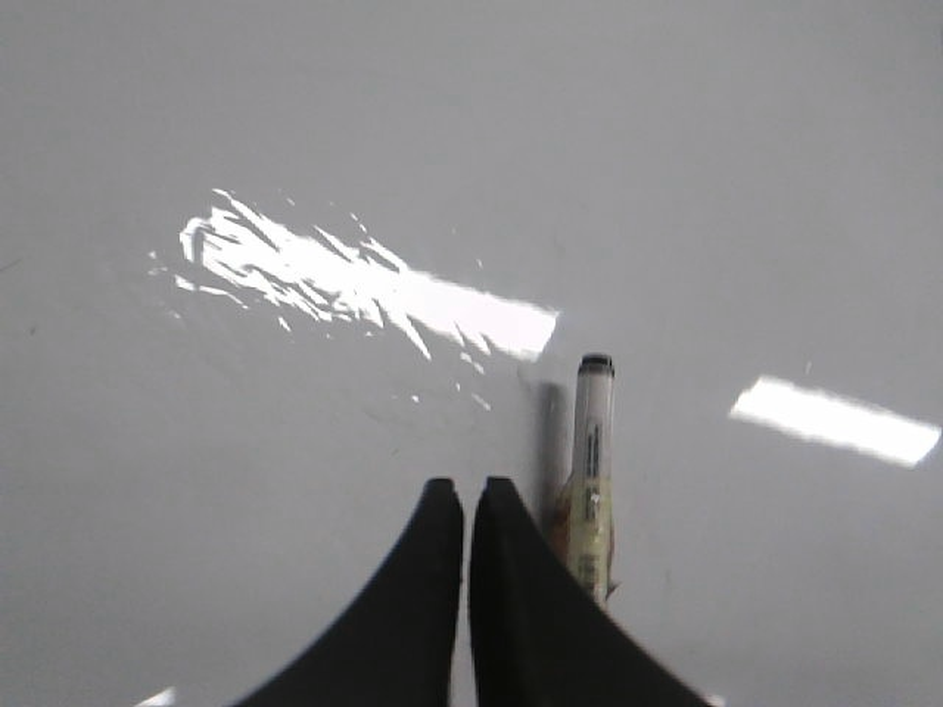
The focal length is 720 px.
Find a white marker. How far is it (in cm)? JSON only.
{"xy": [591, 482], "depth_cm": 28.8}
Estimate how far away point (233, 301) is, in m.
0.260
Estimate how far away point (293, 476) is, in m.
0.254
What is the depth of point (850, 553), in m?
0.370
